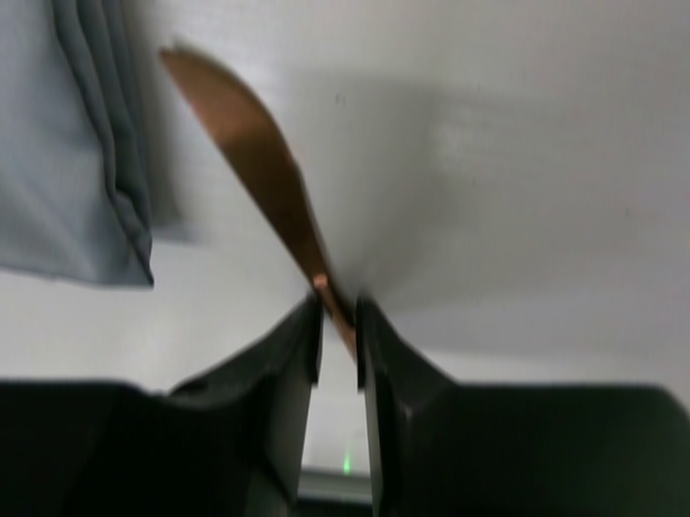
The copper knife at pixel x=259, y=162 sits 10.5 cm from the camera.
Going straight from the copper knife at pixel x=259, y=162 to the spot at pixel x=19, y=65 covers 4.9 cm.
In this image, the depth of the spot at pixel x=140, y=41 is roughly 8.6 cm.
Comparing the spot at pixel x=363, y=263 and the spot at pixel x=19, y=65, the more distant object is the spot at pixel x=363, y=263.
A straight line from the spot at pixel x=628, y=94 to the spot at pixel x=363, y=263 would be 7.9 cm long.
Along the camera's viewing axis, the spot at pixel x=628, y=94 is 9.0 cm out.
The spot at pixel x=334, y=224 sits 12.0 cm from the camera.
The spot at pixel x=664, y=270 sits 12.8 cm from the camera.
